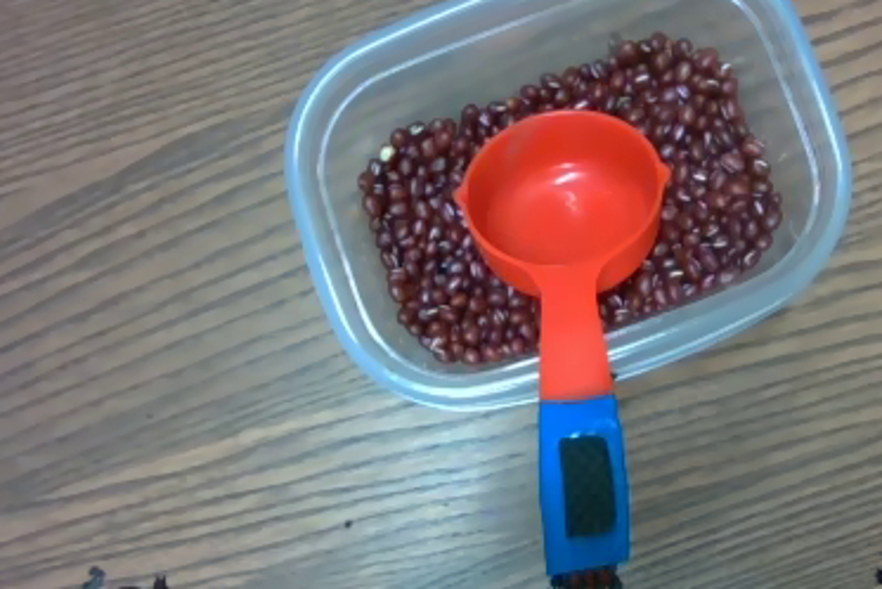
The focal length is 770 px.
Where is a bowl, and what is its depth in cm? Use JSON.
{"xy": [462, 53], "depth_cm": 23.8}
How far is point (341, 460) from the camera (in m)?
0.294
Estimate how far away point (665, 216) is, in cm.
26.4
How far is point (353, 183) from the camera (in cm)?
25.5
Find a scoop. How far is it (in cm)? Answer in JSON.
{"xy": [556, 197], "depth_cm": 26.6}
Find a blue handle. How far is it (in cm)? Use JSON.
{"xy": [582, 460], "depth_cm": 20.1}
